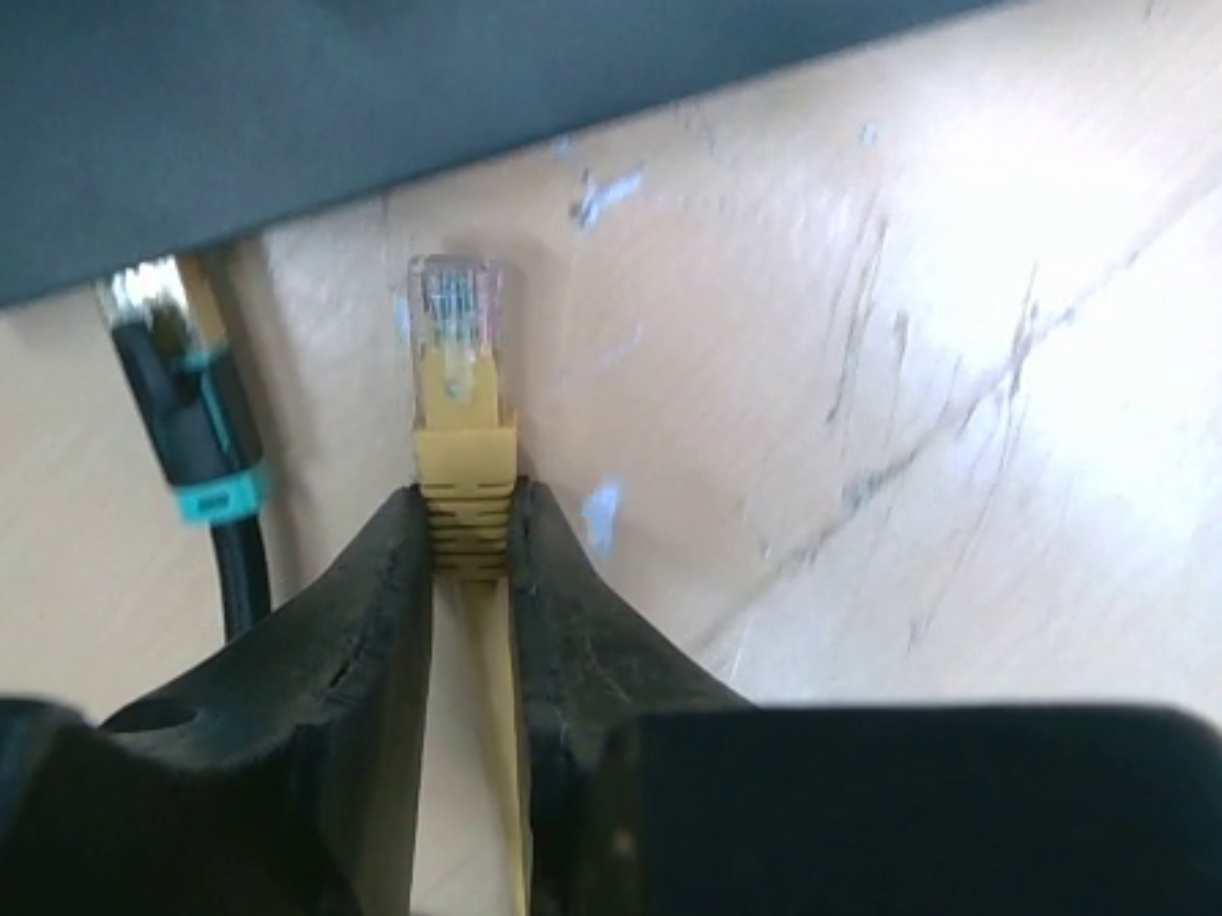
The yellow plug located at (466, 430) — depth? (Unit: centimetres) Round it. Around 14 centimetres.
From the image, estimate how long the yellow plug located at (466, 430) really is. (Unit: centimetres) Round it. Around 4 centimetres.
